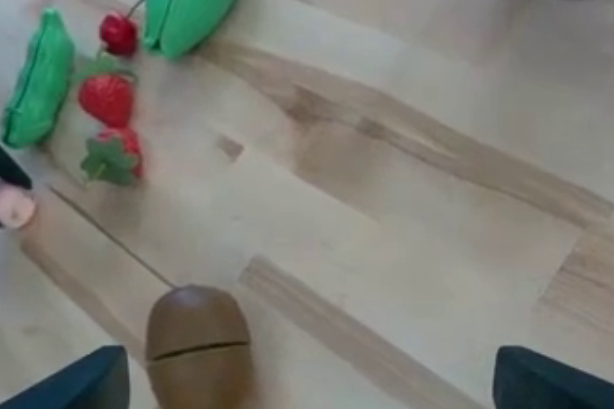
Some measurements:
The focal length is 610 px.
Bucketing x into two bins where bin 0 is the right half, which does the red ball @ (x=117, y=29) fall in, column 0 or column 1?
Column 1
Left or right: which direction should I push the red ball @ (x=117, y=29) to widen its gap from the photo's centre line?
Left
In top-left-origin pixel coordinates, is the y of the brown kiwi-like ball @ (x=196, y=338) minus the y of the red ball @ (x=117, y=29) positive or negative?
Positive
